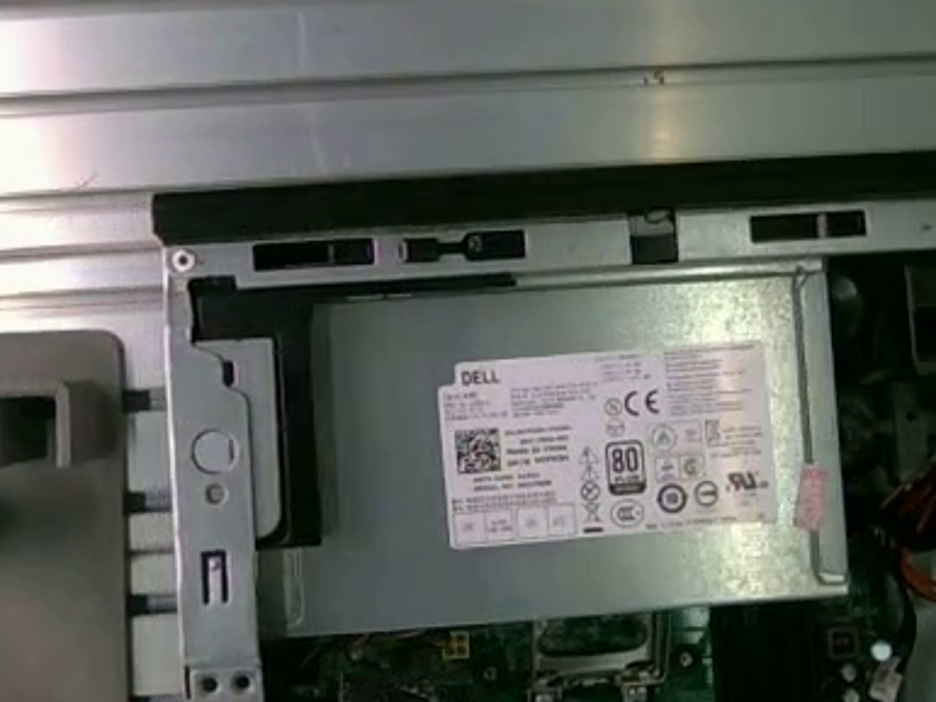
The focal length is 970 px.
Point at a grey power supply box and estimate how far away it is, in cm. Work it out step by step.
Position in the image: (577, 450)
Endpoints: (533, 289), (556, 614)
Apparent span = √((556 − 533)² + (614 − 289)²) = 326 px
Real span ≈ 7.5 cm
Depth = focal length × real span / apparent span = 970 × 7.5 / 326 = 22.3 cm
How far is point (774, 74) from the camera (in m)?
0.39
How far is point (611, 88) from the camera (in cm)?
38.5
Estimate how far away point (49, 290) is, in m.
0.38
